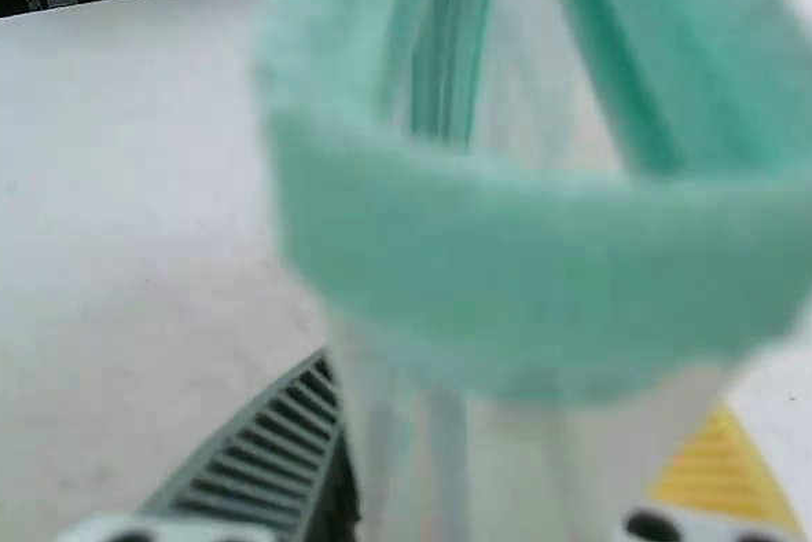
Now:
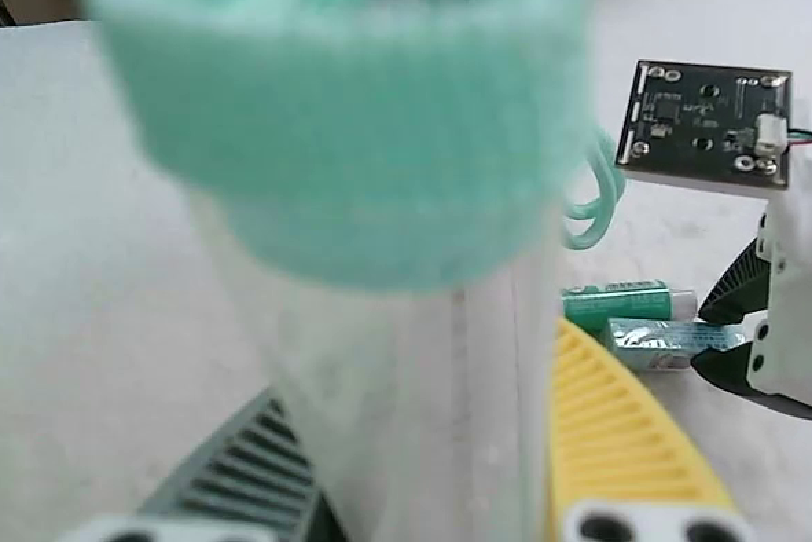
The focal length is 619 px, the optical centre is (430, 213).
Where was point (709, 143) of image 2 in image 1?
moved
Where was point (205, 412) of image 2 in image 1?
[115, 417]
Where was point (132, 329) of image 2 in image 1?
[27, 346]
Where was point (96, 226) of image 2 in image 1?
out of view
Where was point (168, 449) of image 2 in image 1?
[80, 460]
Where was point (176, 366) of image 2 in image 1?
[79, 377]
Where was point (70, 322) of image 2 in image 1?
out of view
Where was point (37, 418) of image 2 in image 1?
out of view
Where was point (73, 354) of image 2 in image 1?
out of view
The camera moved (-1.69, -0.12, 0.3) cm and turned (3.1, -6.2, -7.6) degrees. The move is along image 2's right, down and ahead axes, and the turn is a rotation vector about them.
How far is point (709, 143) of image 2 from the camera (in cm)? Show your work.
Same point in image 1: it moved, so can't triangulate
Estimated depth ≈ 18.2 cm
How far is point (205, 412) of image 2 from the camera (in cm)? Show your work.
Same point in image 1: (115, 417)
Lens distortion: small
With the camera's turn undone = (115, 417) rotated by (-3.1, 6.2, 7.6) degrees = (165, 405)
Disparity in x = 165 − 205 = -40 px
Pixels from centre = 165 − 430 = -265 px
Depth = (focal length × move right − pixels from centre × move ahead) / disparity = (619 × (-1.69) − (-265) × 0.3) / (-40) = (-1046.11 − (-79.5)) / (-40) = -966.61 / (-40) = 24.2 cm
